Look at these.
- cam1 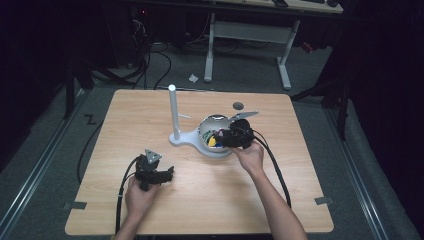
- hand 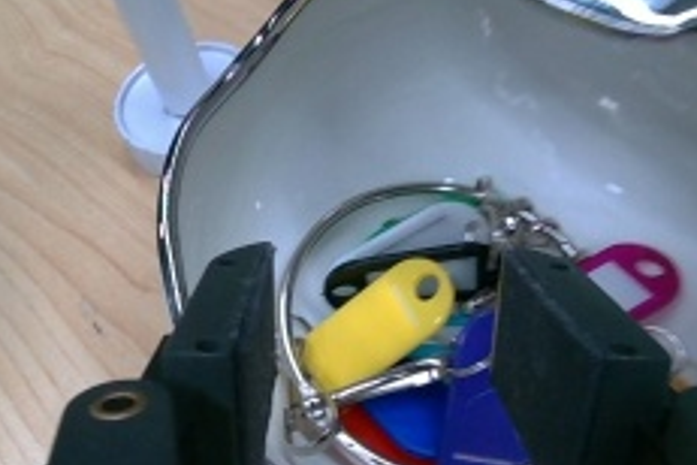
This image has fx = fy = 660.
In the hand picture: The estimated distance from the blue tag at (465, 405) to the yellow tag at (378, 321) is 2.9 cm.
